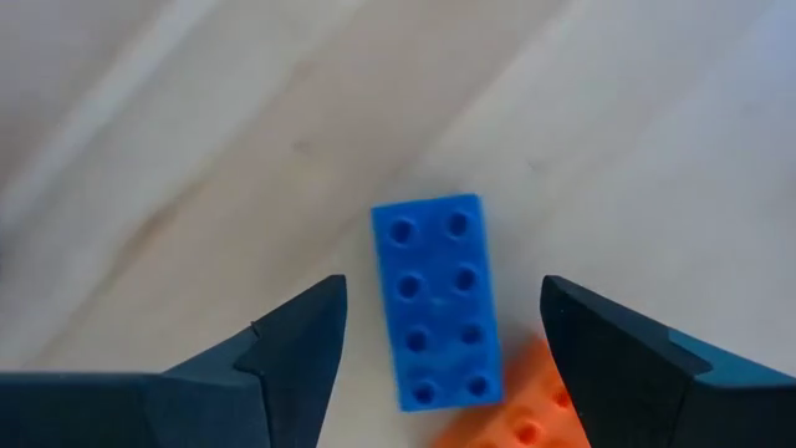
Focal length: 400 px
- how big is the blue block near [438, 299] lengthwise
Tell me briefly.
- close to 2.4 inches
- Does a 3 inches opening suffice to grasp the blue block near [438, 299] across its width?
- yep
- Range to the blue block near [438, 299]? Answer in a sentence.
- Its depth is about 4.5 inches.
